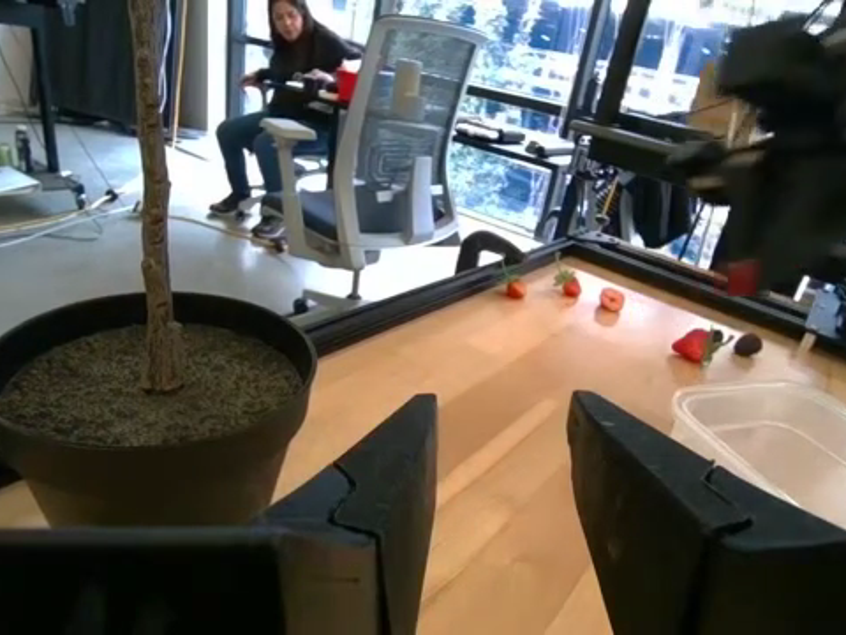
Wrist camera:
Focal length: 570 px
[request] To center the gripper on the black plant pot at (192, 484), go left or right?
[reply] left
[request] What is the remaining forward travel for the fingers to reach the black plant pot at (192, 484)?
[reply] 77 mm
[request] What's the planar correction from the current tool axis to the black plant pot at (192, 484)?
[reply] left: 104 mm, down: 70 mm
